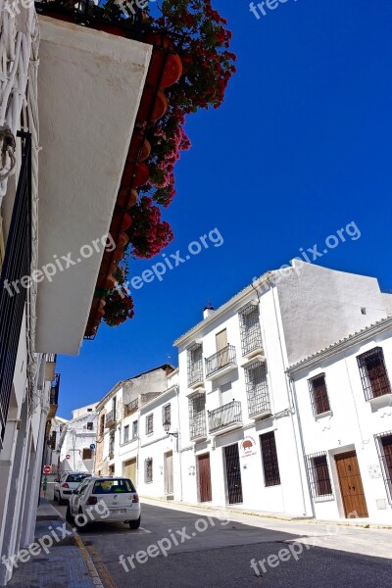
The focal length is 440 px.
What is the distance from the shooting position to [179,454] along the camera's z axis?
968 inches

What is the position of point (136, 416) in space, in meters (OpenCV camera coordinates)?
(-4.25, 8.75, 31.78)

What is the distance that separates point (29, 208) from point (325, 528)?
12.2 metres

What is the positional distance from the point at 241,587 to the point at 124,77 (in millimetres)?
5862

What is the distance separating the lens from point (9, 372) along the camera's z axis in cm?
261

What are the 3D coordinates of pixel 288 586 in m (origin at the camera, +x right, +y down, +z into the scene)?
(1.16, 3.65, 5.54)

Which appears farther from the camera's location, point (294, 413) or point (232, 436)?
point (232, 436)

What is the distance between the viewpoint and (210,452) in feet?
71.8

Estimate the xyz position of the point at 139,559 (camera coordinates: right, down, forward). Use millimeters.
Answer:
(-970, 4563, 7629)

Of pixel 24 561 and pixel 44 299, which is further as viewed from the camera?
pixel 24 561

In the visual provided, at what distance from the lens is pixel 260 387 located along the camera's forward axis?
63.3ft

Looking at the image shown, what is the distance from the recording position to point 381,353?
44.7 ft

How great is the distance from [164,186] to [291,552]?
667cm

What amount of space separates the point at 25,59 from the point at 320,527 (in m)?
13.2

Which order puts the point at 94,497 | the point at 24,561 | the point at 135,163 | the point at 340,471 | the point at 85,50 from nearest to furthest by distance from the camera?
1. the point at 85,50
2. the point at 135,163
3. the point at 24,561
4. the point at 94,497
5. the point at 340,471

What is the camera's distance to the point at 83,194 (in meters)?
3.03

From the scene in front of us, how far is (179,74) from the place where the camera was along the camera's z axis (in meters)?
2.90

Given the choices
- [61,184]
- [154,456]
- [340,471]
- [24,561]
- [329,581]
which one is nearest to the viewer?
[61,184]

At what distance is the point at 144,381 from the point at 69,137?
1357 inches

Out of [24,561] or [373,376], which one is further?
[373,376]

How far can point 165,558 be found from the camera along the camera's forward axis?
25.2 feet

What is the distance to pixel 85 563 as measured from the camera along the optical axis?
7.11 meters

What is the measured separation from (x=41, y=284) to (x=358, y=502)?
13.3 m
